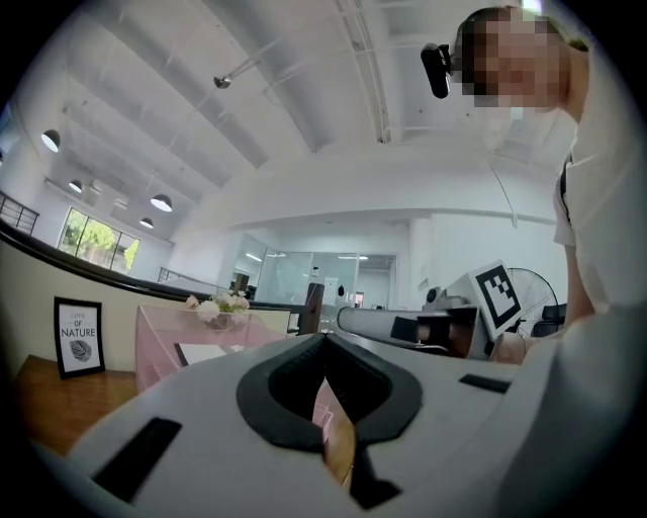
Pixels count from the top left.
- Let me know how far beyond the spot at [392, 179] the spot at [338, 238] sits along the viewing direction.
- Just about 2.21 m.
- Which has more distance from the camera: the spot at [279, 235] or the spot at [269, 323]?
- Probably the spot at [279, 235].
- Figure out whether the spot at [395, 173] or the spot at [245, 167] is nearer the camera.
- Looks like the spot at [395, 173].
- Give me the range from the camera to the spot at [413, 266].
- It's 2.63 m away.
